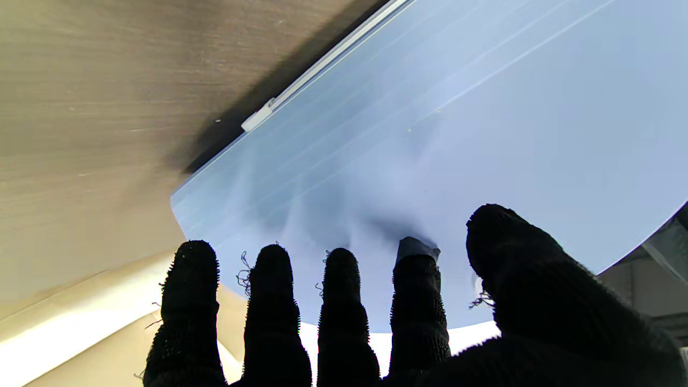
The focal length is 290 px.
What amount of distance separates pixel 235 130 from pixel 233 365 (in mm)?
342

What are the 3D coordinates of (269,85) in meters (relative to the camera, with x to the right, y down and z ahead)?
(-0.044, -0.069, 0.188)

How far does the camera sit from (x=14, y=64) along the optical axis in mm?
106

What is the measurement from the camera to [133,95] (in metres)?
0.145

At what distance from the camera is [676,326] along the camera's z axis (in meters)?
2.668

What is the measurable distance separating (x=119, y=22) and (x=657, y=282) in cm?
476.2

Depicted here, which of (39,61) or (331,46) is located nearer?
(39,61)

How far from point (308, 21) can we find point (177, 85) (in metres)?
0.077

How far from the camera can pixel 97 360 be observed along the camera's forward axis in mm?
353

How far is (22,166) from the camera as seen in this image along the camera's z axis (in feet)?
0.494

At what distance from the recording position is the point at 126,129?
16.3 centimetres

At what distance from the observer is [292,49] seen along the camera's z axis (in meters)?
0.168

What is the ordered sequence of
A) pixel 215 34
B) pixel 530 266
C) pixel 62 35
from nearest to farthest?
pixel 530 266 < pixel 62 35 < pixel 215 34

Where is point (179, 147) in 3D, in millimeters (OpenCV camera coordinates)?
(-109, -32, 200)

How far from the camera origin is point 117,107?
14.7cm

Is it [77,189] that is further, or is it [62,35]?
[77,189]

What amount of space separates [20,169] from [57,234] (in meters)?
0.101

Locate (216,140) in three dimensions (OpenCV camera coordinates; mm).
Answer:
(-90, -39, 216)

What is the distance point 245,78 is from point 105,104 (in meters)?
0.070

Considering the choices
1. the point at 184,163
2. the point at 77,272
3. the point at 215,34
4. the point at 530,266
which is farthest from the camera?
the point at 77,272

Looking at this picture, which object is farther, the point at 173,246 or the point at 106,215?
the point at 173,246

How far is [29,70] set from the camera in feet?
0.363

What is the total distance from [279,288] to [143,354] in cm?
37.6
